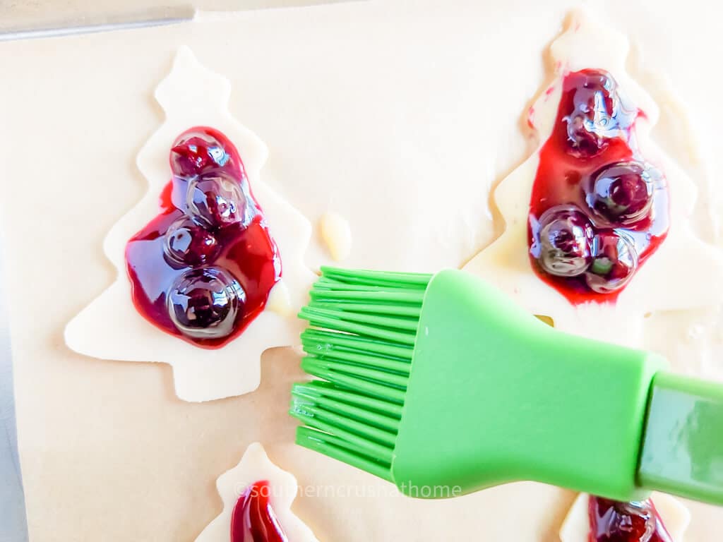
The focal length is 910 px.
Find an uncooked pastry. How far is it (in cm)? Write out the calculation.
Pixel: (284, 223)
Edge pixels: (186, 399), (210, 70)
Size in the image = √((210 − 186)² + (399 − 70)²) = 330 px
True size ≈ 8.1 cm
Distance = focal length × true size / size in the image = 910 × 8.1 / 330 = 22.3 cm
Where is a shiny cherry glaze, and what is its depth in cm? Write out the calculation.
Pixel: (593, 195)
Edge pixels: (593, 299), (597, 69)
Size in the image = √((597 − 593)² + (299 − 69)²) = 230 px
True size ≈ 5.5 cm
Distance = focal length × true size / size in the image = 910 × 5.5 / 230 = 21.8 cm
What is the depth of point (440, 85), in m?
0.226
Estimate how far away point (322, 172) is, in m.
0.227
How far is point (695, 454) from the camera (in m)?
0.155
